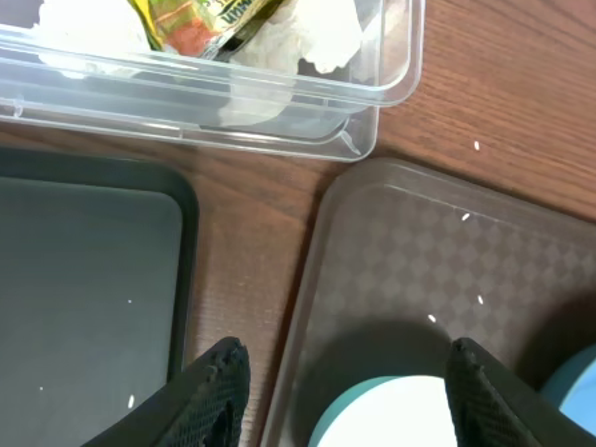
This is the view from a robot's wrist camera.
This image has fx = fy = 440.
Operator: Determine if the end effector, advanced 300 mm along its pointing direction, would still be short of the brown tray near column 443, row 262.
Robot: Nope.
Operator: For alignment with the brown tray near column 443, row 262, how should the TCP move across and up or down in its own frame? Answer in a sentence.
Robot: The sideways and vertical offset from the gripper's axis to the brown tray near column 443, row 262 is 68 mm right and 92 mm down.
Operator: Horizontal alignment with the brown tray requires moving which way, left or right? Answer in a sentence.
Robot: Relative to the gripper, the brown tray is on the right.
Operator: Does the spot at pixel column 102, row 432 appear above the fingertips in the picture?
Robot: Nope.
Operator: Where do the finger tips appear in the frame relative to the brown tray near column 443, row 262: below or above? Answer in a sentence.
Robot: The finger tips appear below the brown tray near column 443, row 262 in the frame.
